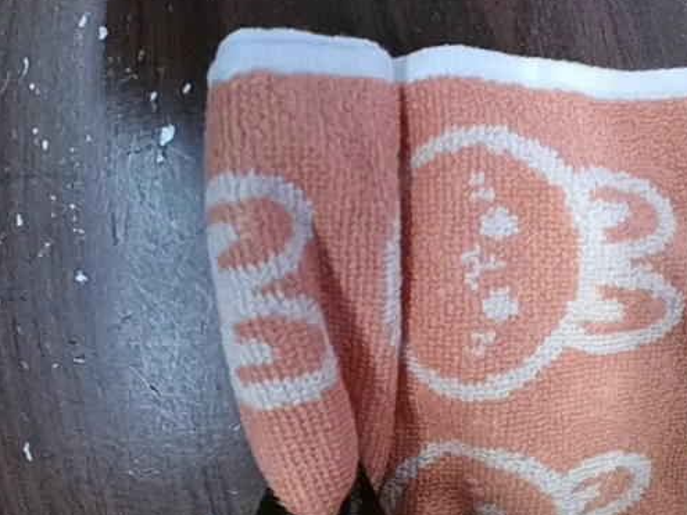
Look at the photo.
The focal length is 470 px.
Q: Depth of point (472, 179) from the viewer?
A: 86 millimeters.
Q: Depth of point (194, 110) from the viewer?
A: 106 millimeters.
Q: Depth of point (380, 278) from the viewer?
A: 82 millimeters.
